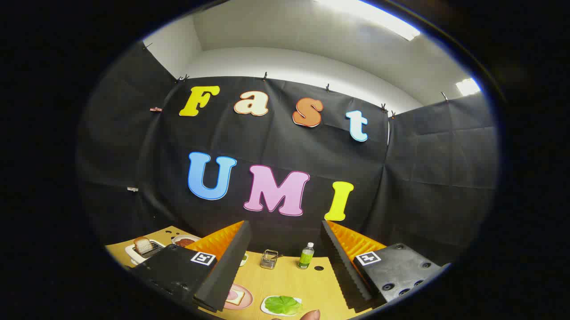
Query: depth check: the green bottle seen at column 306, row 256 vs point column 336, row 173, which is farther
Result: Point column 336, row 173
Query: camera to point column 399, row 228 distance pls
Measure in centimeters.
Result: 65.2 centimeters
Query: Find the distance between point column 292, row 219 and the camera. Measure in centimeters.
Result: 80.8 centimeters
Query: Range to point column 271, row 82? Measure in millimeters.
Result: 906 millimeters
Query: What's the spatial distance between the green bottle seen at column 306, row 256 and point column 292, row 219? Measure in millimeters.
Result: 273 millimeters
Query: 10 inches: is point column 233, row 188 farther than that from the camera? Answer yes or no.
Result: Yes
